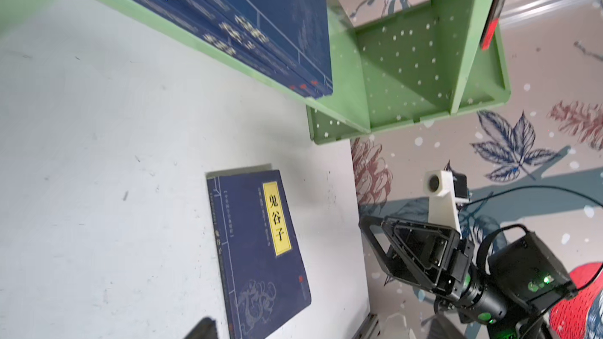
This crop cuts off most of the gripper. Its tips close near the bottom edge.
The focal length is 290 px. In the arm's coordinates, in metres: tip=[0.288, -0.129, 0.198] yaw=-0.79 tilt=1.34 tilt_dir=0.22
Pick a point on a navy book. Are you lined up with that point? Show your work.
Navy book: at (265, 283)
Spot straight below the gripper: (12, 336)
Gap right in the image ~ 0.222 m
Gap up in the image ~ 0.053 m
Image right, in the arm's axes = (cos(yaw), sin(yaw)) = (cos(-0.79), sin(-0.79)) = (0.704, -0.710)
Image up, in the arm's axes = (-sin(yaw), cos(yaw)) = (0.710, 0.704)
Move = gap right * image right + gap up * image up = 0.222 * (0.704, -0.710) + 0.053 * (0.710, 0.704) = (0.194, -0.120) m
New position = tip + move = (0.288, -0.129) + (0.194, -0.120) = (0.482, -0.249) m
Length of the move = sqrt(0.194**2 + (-0.120)**2) = 0.228 m
Lined up (within 0.02 m)? 0.228 >= 0.02, so no
